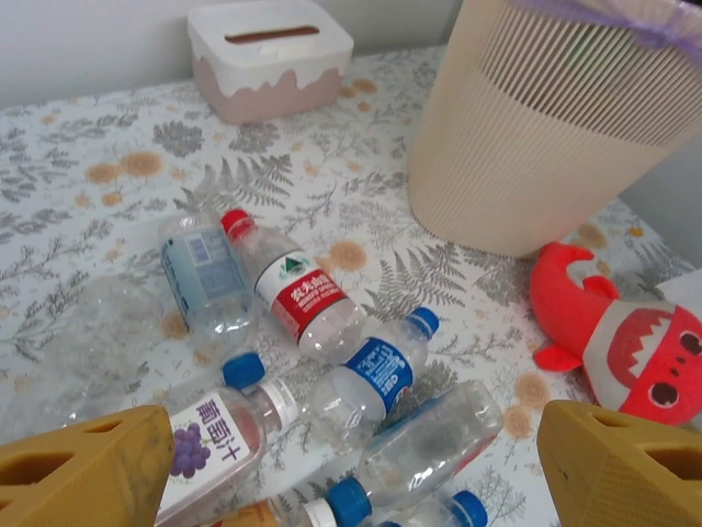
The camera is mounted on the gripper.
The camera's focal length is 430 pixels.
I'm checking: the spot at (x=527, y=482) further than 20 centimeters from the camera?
Yes.
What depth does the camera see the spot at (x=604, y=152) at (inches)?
15.1 inches.
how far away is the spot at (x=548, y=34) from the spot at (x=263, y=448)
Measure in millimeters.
371 millimeters.
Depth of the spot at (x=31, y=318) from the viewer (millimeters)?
360 millimeters.
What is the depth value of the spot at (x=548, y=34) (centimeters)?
31.8 centimeters.
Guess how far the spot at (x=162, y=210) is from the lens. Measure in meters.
0.452 meters.
